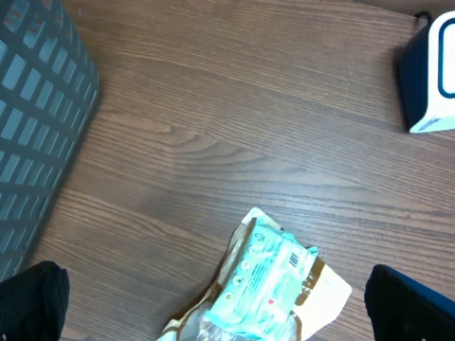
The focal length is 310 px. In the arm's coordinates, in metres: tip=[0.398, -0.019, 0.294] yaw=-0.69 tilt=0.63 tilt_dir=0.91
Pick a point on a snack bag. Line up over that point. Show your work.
Snack bag: pixel (278, 294)
Spot straight below the gripper: (213, 239)
Error right in the picture ~ 0.071 m
Error up in the picture ~ -0.056 m
Picture right, in the arm's axes = (cos(yaw), sin(yaw)) = (cos(-0.69), sin(-0.69)) = (0.771, -0.637)
Picture up, in the arm's axes = (-sin(yaw), cos(yaw)) = (0.637, 0.771)
Move = error right * picture right + error up * picture up = 0.071 * (0.771, -0.637) + (-0.056) * (0.637, 0.771) = (0.019, -0.088) m
Target = tip + move = (0.398, -0.019) + (0.019, -0.088) = (0.417, -0.107) m
Length of the move = sqrt(0.019**2 + (-0.088)**2) = 0.090 m
Lined up already (within 0.02 m)? 0.090 >= 0.02, so no
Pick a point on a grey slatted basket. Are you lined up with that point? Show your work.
Grey slatted basket: pixel (4, 88)
Spot straight below the gripper: (213, 239)
Error right in the picture ~ -0.159 m
Error up in the picture ~ 0.117 m
Picture right, in the arm's axes = (cos(yaw), sin(yaw)) = (cos(-0.69), sin(-0.69)) = (0.771, -0.637)
Picture up, in the arm's axes = (-sin(yaw), cos(yaw)) = (0.637, 0.771)
Move = error right * picture right + error up * picture up = -0.159 * (0.771, -0.637) + 0.117 * (0.637, 0.771) = (-0.048, 0.191) m
Target = tip + move = (0.398, -0.019) + (-0.048, 0.191) = (0.350, 0.172) m
Length of the move = sqrt((-0.048)**2 + 0.191**2) = 0.197 m
Lined up (within 0.02 m)? 0.197 >= 0.02, so no
